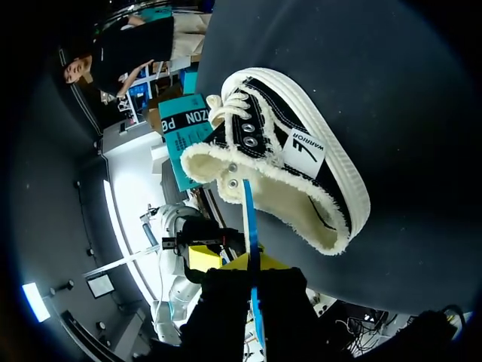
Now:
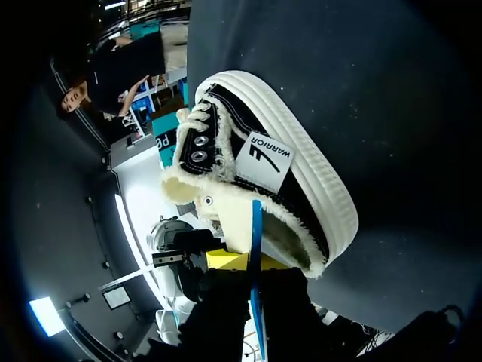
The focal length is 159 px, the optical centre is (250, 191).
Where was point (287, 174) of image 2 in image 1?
[322, 164]
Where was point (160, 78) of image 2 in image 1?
[164, 64]
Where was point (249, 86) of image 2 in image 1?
[284, 84]
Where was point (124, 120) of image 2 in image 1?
[120, 105]
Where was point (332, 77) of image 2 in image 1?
[362, 91]
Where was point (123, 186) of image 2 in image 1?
[113, 172]
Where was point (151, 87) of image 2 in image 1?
[151, 73]
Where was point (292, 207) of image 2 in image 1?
[327, 190]
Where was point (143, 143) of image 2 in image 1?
[136, 130]
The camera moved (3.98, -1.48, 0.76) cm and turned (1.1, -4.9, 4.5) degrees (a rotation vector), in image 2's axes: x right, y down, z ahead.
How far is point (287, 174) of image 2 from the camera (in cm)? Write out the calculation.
Same point in image 1: (322, 164)
Lens distortion: too large to triangulate
Estimated depth: about 10.6 cm
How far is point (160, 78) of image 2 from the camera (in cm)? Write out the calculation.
Same point in image 1: (164, 64)
Lens distortion: too large to triangulate
Estimated depth: about 94.9 cm
